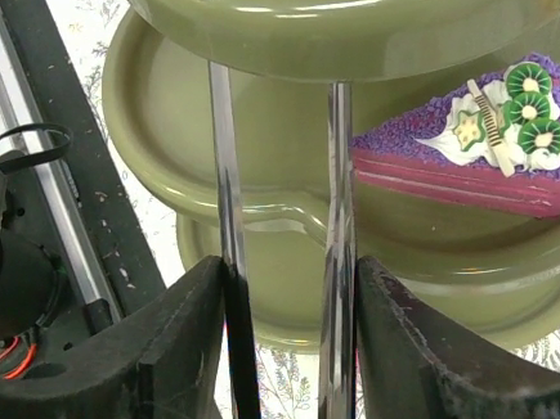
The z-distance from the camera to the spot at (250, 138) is 18.9 centimeters.
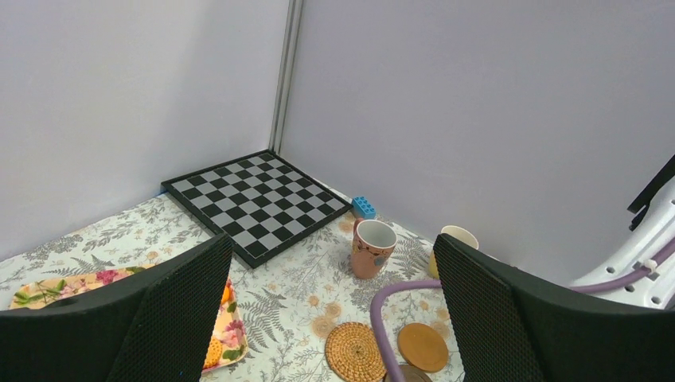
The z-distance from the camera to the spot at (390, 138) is 86.4 centimeters.
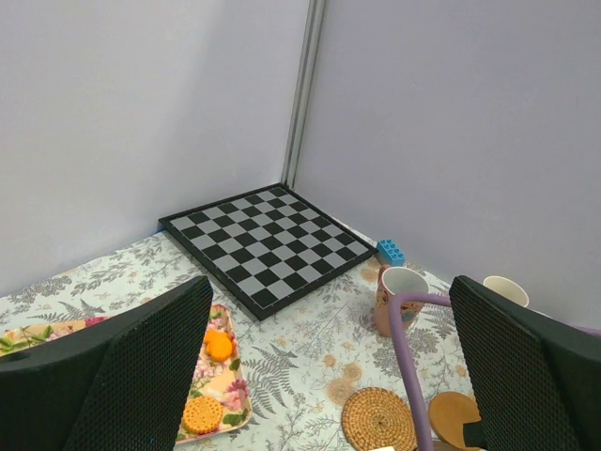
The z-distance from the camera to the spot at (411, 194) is 88.0 centimeters.
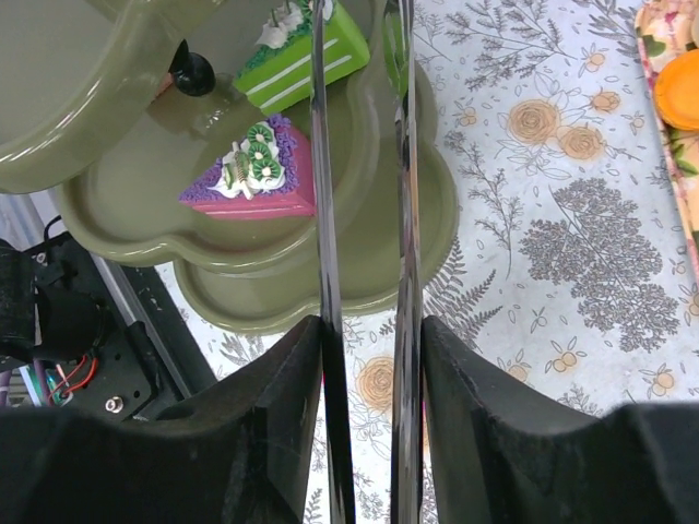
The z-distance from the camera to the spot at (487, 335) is 34.2 centimeters.
